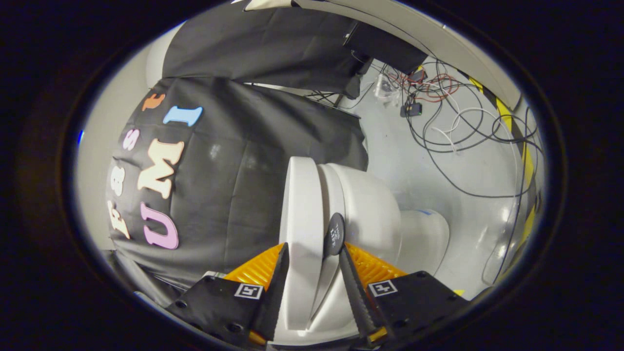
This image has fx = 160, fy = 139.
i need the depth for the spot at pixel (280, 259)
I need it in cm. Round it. 11 cm.
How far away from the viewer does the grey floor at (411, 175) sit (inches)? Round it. Depth: 21 in.
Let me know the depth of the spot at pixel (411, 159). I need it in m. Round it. The spot at pixel (411, 159) sits about 0.53 m away.
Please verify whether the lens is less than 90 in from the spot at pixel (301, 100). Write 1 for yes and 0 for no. 1
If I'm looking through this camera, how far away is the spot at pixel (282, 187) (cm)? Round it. Somewhere near 85 cm.
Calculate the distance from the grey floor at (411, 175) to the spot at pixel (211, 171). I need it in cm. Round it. 93 cm
